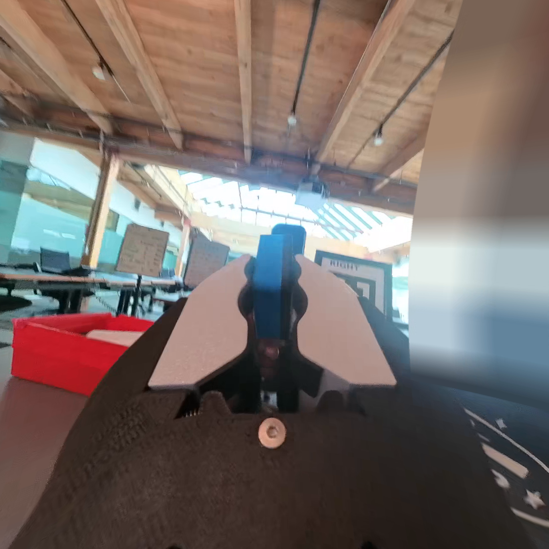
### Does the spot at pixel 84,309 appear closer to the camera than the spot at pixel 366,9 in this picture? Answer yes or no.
no

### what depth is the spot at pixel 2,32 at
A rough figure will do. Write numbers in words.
two hundred eighty centimetres

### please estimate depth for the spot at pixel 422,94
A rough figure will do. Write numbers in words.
two hundred sixty-five centimetres

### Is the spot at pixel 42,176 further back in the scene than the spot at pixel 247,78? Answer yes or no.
yes

